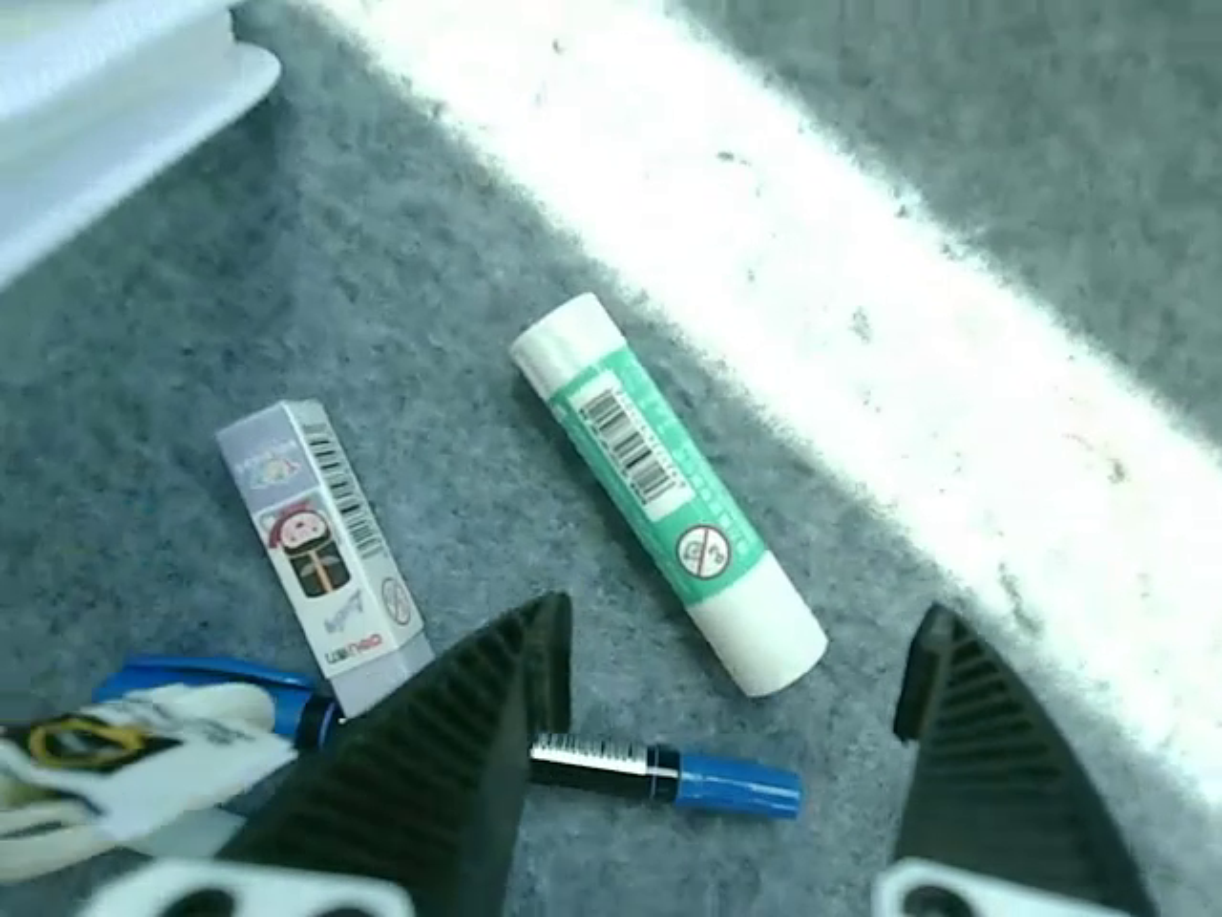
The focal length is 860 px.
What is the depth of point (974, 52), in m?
0.171
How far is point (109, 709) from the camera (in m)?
0.160
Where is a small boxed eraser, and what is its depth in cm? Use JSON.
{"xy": [323, 539], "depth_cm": 16.0}
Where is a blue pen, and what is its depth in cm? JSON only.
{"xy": [659, 774], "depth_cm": 17.0}
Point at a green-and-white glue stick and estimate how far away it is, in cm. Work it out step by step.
Location: (671, 491)
Edges: (545, 315), (796, 680)
Span in the image = √((796 − 545)² + (680 − 315)²) = 443 px
Physical span ≈ 8.2 cm
Depth = focal length × physical span ÷ span in the image = 860 × 8.2 ÷ 443 = 15.9 cm
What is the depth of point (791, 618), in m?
0.160
